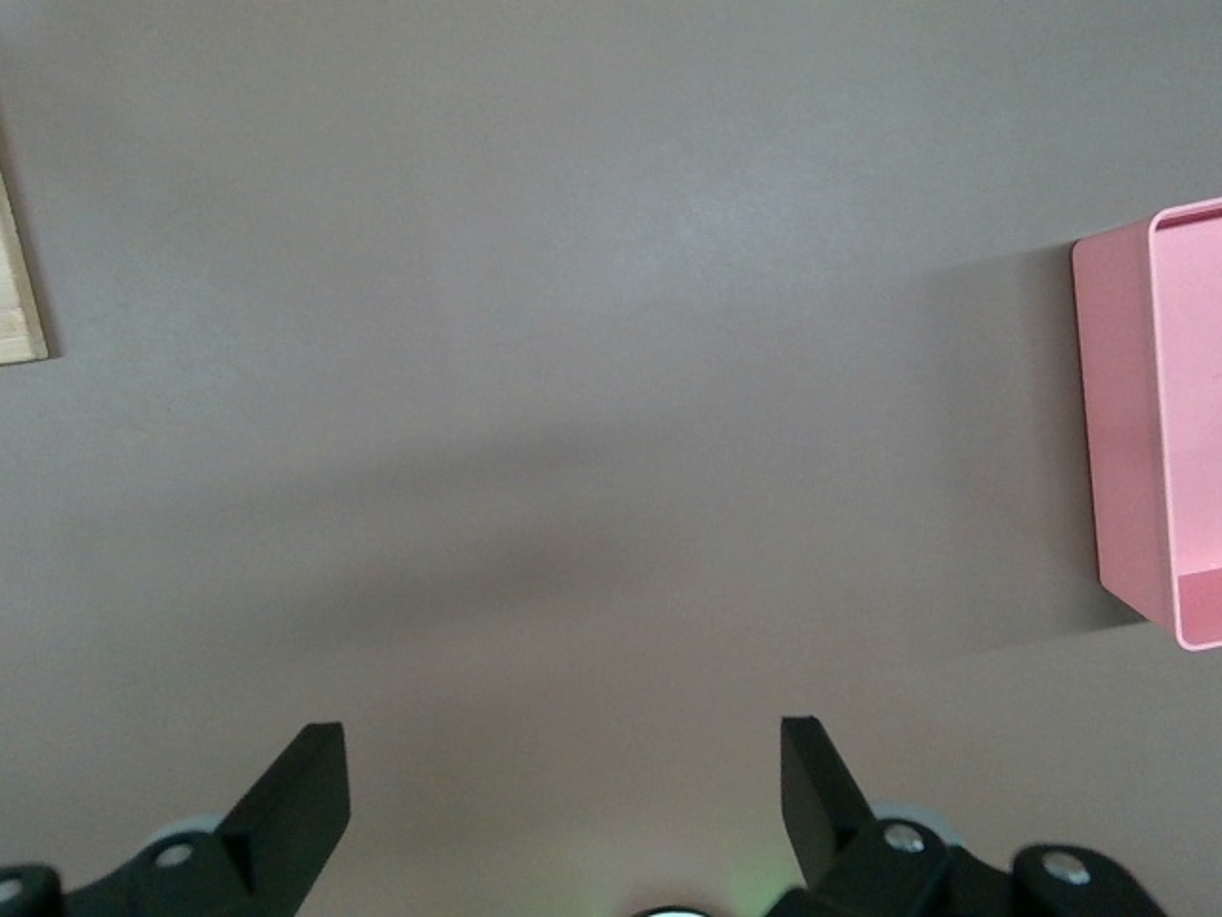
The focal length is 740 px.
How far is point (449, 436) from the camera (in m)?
0.614
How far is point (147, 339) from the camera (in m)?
0.599
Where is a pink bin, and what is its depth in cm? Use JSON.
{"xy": [1148, 277], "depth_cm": 50.9}
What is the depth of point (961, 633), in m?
0.647
